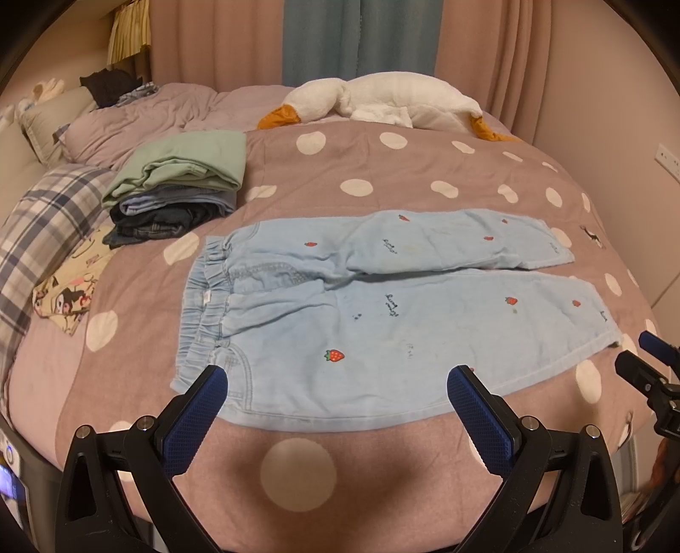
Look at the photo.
Q1. What's the camera's distance to the surface at (226, 280)?
A1. 32.3 cm

Q2. Determine whether the surface at (222, 140) is positioned at a distance of less than 90 cm from the camera. (Y/N)
A2. Y

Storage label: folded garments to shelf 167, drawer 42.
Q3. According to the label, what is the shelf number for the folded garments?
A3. Shelf 167

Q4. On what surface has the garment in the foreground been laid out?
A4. A bed with a polka-dot cover

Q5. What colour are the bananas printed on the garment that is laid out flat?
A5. The printed fruits are red strawberries, not bananas.

Q6. Range to the surface at (554, 355)?
A6. 25.9 cm

Q7. Is the bed at pixel (382, 169) or is the pants at pixel (382, 306) the farther one from the camera?
A7. The bed

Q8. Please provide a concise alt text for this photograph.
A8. Light blue pants lie spread out on a bed beside a stack of folded clothes.

